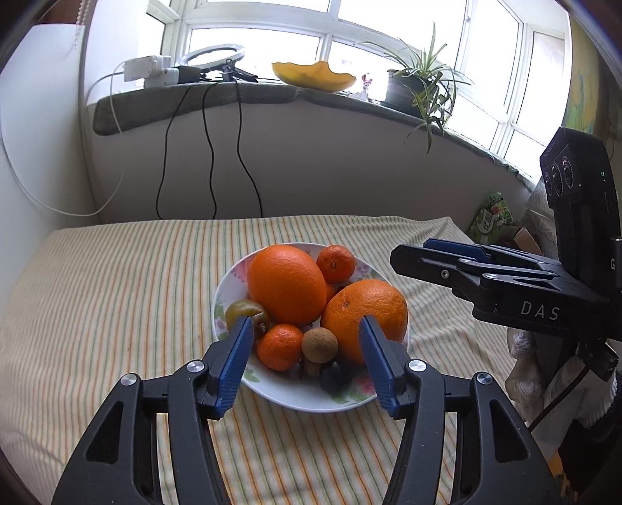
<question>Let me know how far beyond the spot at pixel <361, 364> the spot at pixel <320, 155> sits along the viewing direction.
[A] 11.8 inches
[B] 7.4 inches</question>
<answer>[A]</answer>
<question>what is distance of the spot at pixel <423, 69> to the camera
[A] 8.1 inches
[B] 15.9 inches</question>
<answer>[B]</answer>
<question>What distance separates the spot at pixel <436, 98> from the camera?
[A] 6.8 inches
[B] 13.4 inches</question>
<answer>[B]</answer>
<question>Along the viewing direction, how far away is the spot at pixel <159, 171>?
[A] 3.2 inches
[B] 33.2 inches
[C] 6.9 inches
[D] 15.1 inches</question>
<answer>[D]</answer>
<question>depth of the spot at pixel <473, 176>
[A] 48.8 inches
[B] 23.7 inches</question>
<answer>[B]</answer>
